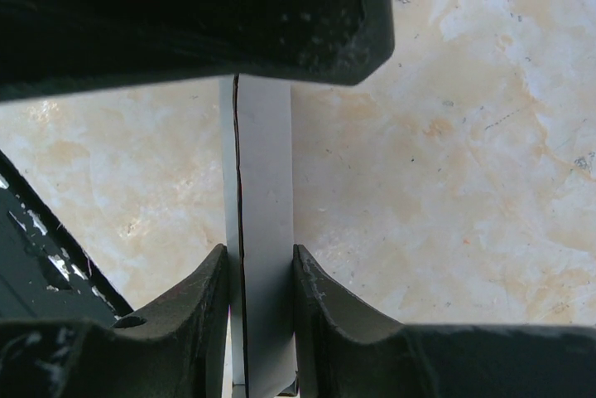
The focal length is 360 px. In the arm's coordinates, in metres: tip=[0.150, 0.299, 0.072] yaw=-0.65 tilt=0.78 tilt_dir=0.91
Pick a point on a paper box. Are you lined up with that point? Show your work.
Paper box: pixel (265, 182)
Going straight down, the gripper lands at: (263, 250)
Offset right in the picture ≈ 0.000 m
Offset up in the picture ≈ 0.029 m
Picture right, in the arm's axes = (cos(yaw), sin(yaw)) = (cos(-0.65), sin(-0.65)) = (0.796, -0.605)
Picture up, in the arm's axes = (-sin(yaw), cos(yaw)) = (0.605, 0.796)
Move = offset right · picture right + offset up · picture up = 0.000 · (0.796, -0.605) + 0.029 · (0.605, 0.796) = (0.018, 0.023) m
Target = tip + move = (0.150, 0.299) + (0.018, 0.023) = (0.168, 0.322) m
Distance to move = √(0.018² + 0.023²) = 0.029 m
Lined up (within 0.02 m)? 0.029 ≥ 0.02, so no
